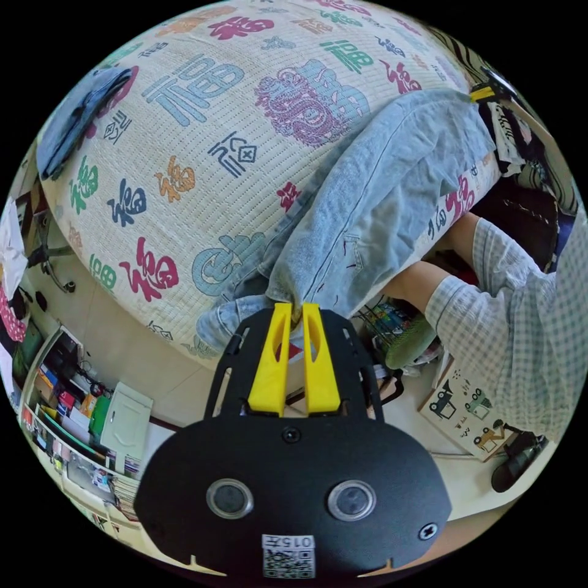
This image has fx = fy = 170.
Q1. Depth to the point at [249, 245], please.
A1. 0.275 metres

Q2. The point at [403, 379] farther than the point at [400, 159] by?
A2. 0.773 metres

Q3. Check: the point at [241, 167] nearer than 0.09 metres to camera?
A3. no

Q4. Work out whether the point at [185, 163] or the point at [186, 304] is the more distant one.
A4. the point at [186, 304]

